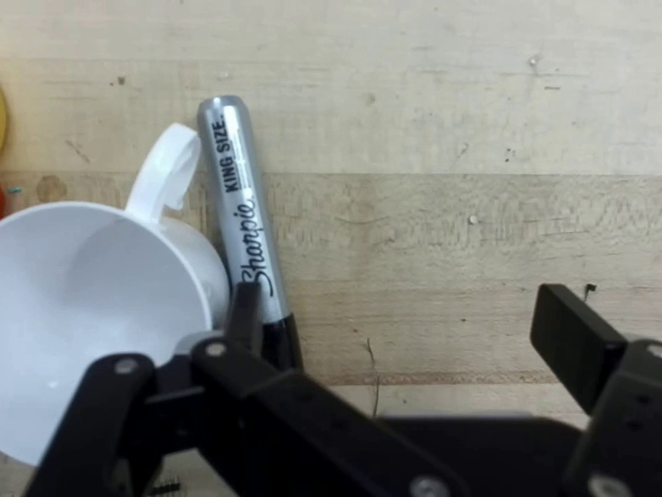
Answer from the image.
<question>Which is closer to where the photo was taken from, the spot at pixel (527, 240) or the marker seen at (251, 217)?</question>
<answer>marker seen at (251, 217)</answer>
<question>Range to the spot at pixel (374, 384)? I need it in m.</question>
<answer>0.225</answer>
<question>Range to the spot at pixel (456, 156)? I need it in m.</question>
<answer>0.221</answer>
